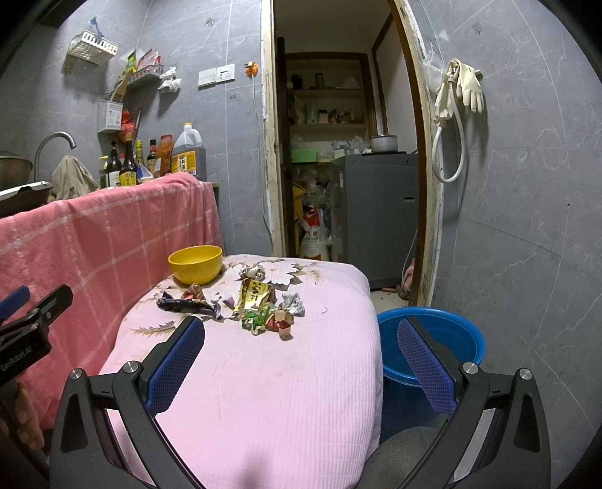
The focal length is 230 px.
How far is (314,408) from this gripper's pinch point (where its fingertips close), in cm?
15.1

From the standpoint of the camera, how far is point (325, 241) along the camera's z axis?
6.159ft

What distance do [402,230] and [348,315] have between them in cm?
110.4

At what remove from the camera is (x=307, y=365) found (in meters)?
0.26

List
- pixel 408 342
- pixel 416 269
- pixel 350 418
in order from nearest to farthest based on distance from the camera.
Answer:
pixel 408 342 → pixel 350 418 → pixel 416 269

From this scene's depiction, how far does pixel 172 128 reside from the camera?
81.8 centimetres

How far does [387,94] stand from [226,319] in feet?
6.73

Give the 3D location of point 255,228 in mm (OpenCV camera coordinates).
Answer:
(-179, -92, 945)

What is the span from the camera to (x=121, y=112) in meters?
0.69

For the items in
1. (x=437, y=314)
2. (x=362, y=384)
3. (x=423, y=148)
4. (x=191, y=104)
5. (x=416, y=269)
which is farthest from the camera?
(x=416, y=269)

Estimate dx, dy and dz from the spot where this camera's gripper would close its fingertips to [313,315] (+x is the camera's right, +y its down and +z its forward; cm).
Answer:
(2.4, 6.7, 23.0)

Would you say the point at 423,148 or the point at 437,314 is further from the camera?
the point at 423,148

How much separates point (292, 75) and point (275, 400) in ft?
8.06

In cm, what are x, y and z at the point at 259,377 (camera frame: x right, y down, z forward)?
(-4.7, 15.0, 24.3)

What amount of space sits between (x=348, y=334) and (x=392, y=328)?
25.4 cm

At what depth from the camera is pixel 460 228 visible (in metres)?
0.85

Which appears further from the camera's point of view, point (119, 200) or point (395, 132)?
point (395, 132)

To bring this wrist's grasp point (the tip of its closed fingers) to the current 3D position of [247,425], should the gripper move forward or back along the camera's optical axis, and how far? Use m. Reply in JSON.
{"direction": "forward", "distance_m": 0.051}

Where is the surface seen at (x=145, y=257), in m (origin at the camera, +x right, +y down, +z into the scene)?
(-0.347, 0.016, 0.442)

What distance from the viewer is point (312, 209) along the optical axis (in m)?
1.85

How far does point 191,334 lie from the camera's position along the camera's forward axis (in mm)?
92

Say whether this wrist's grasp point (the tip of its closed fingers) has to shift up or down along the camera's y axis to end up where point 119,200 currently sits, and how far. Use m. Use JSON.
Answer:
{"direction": "up", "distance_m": 0.136}

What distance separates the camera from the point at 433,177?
33.78 inches

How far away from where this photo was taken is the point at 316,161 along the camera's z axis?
1925 mm

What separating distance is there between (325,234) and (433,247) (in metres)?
1.02

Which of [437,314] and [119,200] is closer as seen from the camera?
[119,200]

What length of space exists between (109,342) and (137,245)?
213mm
